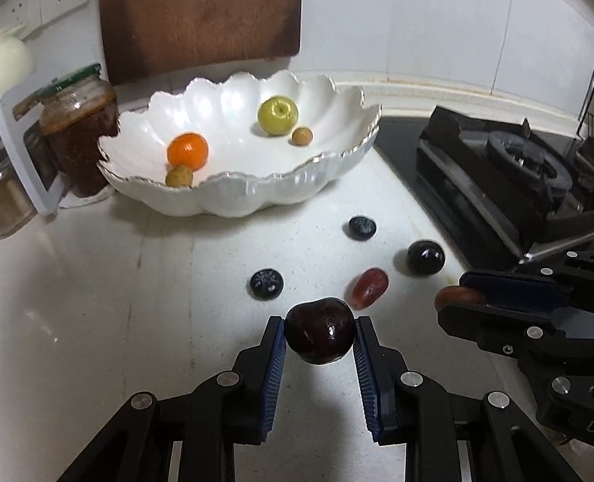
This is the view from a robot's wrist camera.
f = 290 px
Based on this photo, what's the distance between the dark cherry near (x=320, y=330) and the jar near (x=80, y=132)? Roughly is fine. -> 0.30 metres
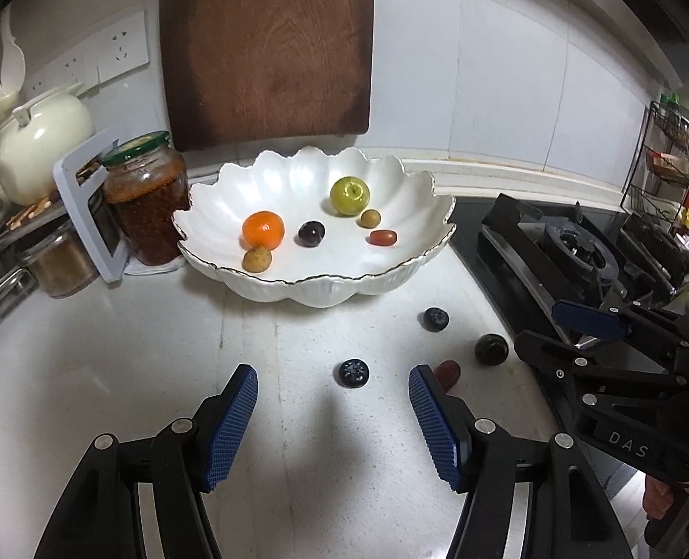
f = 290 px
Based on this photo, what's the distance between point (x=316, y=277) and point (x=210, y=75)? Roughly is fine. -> 0.31 metres
